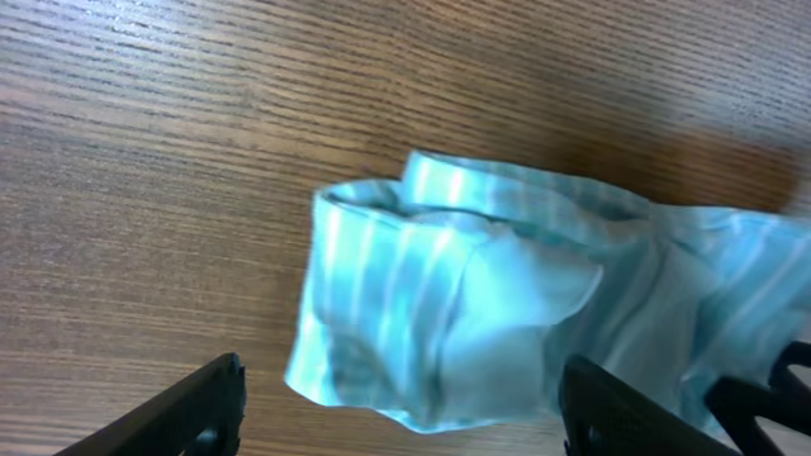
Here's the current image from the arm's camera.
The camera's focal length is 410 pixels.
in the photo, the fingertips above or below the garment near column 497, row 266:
below
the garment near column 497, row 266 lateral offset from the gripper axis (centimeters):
right: 2.9
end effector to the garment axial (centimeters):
4.1
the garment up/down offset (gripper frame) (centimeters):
up: 0.4
